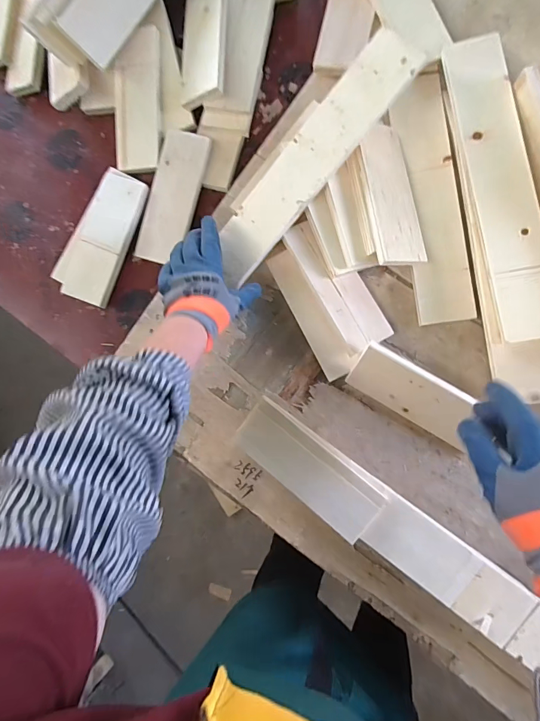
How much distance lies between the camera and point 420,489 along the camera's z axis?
523 mm

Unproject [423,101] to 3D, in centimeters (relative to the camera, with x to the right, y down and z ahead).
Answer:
(21.4, -36.2, 54.3)

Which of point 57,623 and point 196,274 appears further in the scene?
point 196,274

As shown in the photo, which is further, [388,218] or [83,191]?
[83,191]

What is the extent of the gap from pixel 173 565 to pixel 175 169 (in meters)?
1.20

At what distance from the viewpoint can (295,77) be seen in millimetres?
602

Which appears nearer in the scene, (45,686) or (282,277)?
(45,686)

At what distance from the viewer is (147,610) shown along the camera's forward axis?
124.8cm

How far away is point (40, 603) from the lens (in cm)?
19.6

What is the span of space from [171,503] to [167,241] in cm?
96.7

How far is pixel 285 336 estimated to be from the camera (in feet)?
1.84

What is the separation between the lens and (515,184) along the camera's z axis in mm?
494

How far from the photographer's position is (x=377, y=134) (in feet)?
1.71

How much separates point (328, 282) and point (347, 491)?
0.27 m

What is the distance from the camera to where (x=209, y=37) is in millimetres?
549

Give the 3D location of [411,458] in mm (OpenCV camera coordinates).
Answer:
(191, 132, 526)

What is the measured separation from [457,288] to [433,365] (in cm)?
10.8

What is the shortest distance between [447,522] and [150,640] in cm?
115.8

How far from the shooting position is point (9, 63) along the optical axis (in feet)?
2.04

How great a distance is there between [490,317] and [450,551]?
0.30 meters

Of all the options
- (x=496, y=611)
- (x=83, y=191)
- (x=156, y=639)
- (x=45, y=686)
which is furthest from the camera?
(x=156, y=639)

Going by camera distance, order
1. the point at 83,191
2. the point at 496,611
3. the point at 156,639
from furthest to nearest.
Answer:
the point at 156,639 > the point at 83,191 > the point at 496,611

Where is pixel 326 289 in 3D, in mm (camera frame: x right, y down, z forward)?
(77, -97, 527)
